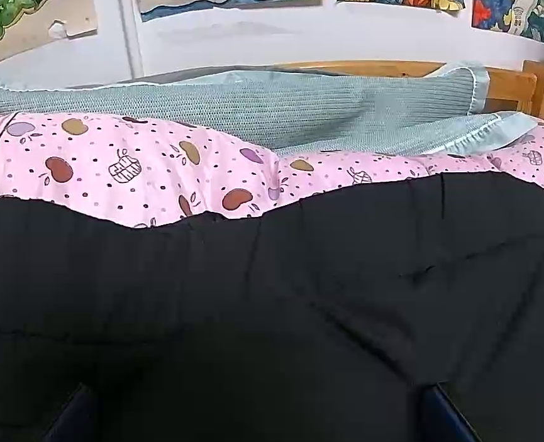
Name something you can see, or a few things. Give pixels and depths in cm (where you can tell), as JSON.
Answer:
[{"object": "pink apple-print quilt", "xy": [152, 167], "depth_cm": 24.2}, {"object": "grey-green pillow", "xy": [227, 104], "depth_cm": 41.9}, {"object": "large black garment", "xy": [202, 318]}]

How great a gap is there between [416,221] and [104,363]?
138 mm

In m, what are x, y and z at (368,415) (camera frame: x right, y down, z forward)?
(0.030, 0.059, 0.106)

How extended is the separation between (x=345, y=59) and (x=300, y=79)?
0.488 feet

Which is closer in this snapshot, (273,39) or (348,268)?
(348,268)

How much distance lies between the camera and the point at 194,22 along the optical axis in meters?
0.48

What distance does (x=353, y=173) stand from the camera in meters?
0.30

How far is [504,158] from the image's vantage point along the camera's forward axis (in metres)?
0.35

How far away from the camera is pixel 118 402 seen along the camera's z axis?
0.11m

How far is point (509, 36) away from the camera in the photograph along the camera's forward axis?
577mm

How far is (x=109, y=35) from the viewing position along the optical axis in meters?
0.46

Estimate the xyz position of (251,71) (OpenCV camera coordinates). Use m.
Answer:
(-0.023, -0.186, 0.458)

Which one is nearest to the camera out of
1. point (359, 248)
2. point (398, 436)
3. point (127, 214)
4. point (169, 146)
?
point (398, 436)

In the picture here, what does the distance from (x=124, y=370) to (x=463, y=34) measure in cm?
70.3

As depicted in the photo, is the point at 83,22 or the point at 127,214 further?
the point at 83,22

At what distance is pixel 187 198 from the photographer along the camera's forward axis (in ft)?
0.80

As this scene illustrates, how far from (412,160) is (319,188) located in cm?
10.3

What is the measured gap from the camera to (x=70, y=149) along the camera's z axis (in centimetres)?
22.1
